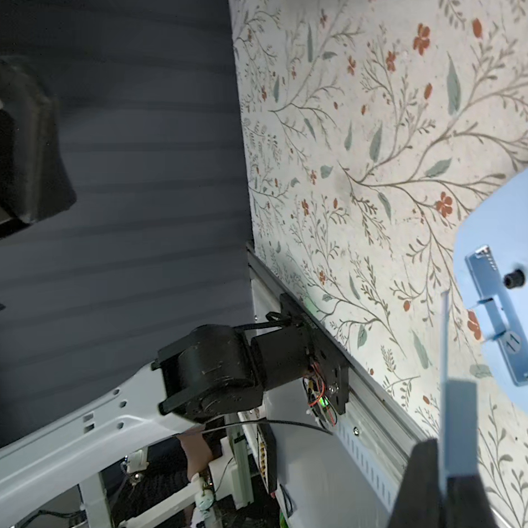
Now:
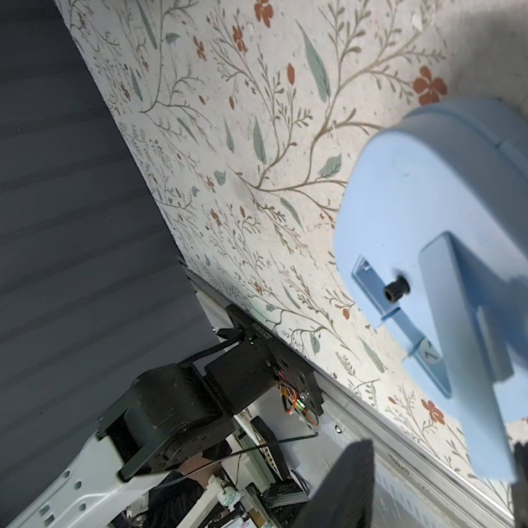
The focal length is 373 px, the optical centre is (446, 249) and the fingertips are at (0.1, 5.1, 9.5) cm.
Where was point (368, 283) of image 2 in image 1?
[477, 269]
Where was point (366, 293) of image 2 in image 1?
[473, 278]
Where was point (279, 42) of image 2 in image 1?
[426, 66]
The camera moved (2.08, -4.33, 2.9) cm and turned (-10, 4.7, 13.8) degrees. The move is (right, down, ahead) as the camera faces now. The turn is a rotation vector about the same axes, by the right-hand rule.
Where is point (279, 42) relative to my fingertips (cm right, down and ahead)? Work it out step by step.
Match in image 1: (426, 66)
Lens distortion: small, but non-square pixels can throw off triangulation
Depth by eye ~ 18.0 cm
Right of the camera ~ -8.0 cm
Down from the camera ~ -9.3 cm
Offset = (right, down, depth) - fingertips = (-8.0, -9.3, 18.0) - (0.1, 5.1, 9.5) = (-8.1, -14.4, 8.5) cm
Is that point where the fingertips would close? no
